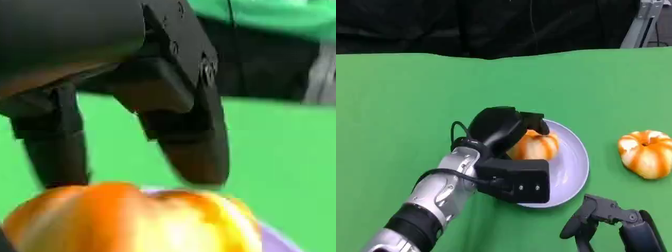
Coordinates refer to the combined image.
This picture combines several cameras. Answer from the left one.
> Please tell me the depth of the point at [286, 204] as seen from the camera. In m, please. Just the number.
0.326
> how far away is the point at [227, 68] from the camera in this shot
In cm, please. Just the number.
86.2
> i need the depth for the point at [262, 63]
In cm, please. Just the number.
86.1
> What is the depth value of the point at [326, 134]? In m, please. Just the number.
0.469
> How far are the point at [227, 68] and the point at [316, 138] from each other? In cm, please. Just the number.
42.9
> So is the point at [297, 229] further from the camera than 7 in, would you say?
yep
